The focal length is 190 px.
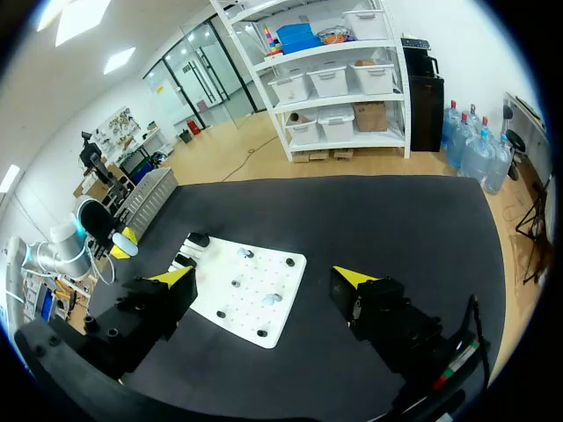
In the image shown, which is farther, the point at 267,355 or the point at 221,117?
the point at 221,117

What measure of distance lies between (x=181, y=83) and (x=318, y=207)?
4.578 m

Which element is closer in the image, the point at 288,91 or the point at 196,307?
the point at 196,307

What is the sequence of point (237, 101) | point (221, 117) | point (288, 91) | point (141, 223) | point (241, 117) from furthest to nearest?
point (221, 117) → point (241, 117) → point (237, 101) → point (288, 91) → point (141, 223)

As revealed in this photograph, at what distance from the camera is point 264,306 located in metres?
0.251

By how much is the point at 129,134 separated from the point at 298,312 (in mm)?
4826

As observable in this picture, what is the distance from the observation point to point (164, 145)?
407.1cm

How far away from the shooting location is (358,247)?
261 mm

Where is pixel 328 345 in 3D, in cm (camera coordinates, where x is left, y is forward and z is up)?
(-7.6, 18.2, -18.4)

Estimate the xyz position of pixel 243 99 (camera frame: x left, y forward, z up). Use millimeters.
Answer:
(542, 3307, 2127)

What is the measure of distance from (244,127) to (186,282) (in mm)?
3358

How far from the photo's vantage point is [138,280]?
6.7 cm

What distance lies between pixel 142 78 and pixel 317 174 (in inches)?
195.28

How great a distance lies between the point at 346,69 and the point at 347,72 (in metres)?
0.027

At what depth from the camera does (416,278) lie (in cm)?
18.7

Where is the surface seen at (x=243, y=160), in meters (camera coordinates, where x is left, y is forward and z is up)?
(0.330, 2.233, 0.549)

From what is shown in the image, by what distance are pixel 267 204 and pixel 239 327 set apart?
0.257 meters

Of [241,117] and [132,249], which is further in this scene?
[241,117]

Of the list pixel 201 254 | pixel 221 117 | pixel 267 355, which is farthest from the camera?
pixel 221 117

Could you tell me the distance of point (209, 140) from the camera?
11.006ft

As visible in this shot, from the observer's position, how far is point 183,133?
3.936 meters

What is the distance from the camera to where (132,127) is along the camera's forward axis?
128.08 inches

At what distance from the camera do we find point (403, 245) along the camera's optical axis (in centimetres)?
22.8
